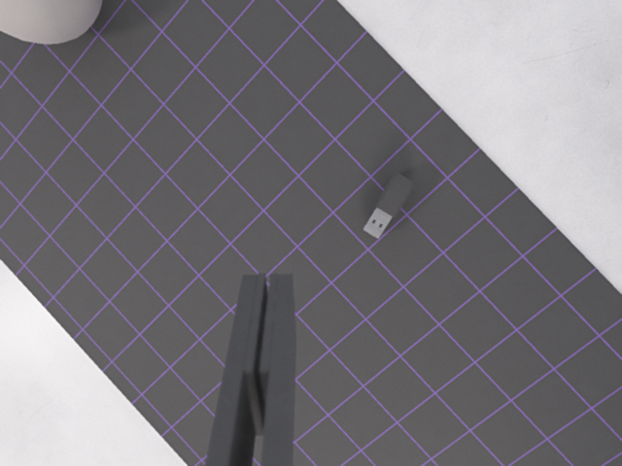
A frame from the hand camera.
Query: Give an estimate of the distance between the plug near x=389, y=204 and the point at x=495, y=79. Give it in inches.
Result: 2.8 in
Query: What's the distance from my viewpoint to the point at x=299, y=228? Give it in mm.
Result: 193 mm
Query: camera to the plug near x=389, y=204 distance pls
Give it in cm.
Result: 17.3 cm
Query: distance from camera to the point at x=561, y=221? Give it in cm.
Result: 17.5 cm
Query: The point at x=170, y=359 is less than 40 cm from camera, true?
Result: Yes
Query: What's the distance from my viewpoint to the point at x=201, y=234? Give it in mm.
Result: 201 mm
